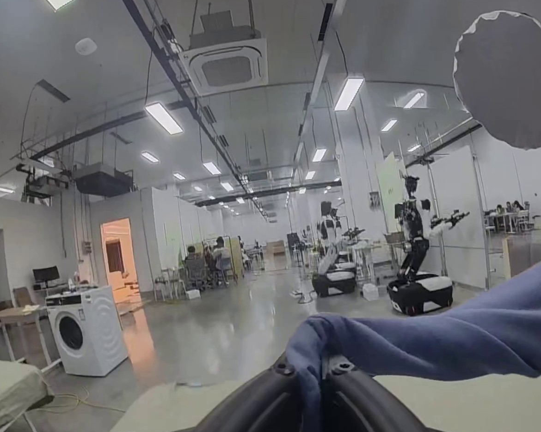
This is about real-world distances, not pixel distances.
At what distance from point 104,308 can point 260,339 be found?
1.77 meters

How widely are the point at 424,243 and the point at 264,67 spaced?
3.00 m

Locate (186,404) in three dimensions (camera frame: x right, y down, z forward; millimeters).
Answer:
(-362, 726, 832)

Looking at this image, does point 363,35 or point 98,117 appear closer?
point 363,35

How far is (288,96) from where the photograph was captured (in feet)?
23.89

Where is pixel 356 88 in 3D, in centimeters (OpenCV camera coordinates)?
(144.0, -229.8, 413.9)

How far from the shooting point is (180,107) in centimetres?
448.4

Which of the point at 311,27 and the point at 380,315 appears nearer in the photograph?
the point at 380,315

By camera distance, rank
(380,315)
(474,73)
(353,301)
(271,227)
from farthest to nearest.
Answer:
(271,227) → (353,301) → (380,315) → (474,73)

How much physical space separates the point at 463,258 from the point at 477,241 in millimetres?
444

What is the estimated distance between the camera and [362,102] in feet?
21.30

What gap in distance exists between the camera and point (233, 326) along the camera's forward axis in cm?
342.1

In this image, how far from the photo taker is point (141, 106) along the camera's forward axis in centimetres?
621.8

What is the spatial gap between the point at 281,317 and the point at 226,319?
929mm

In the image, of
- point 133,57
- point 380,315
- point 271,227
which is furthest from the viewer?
point 271,227

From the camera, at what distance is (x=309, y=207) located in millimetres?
8120

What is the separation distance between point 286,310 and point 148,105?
393.6 cm

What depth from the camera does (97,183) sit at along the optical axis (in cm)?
611.8

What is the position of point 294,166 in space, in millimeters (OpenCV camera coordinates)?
(781, -1694, 8801)

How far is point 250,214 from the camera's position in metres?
8.32

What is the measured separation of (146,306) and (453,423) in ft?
21.42

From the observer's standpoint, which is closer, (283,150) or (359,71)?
(359,71)

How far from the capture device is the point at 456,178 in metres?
2.72
